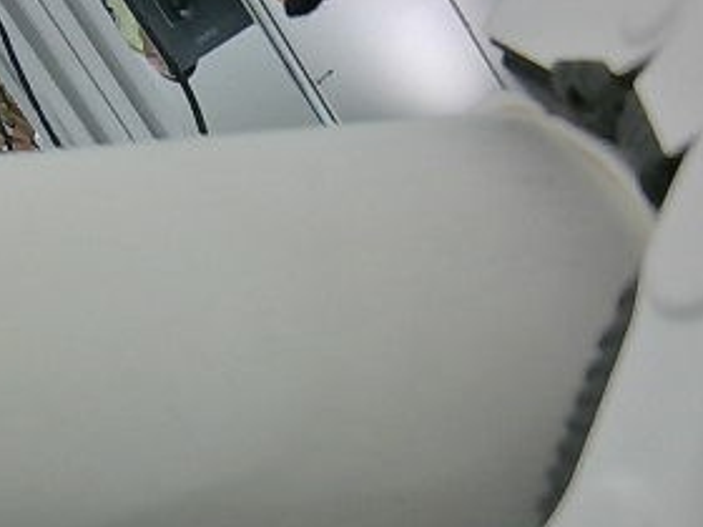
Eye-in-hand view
Query: Which is the more faraway one, pixel (84, 33) or pixel (646, 136)?
Result: pixel (84, 33)
Query: depth from camera for pixel (51, 161)
Roughly is fine.
Result: 12 centimetres
Query: Work out how far pixel (520, 425) is from the camera's viewpoint. Roughly is fine.
Result: 11 centimetres
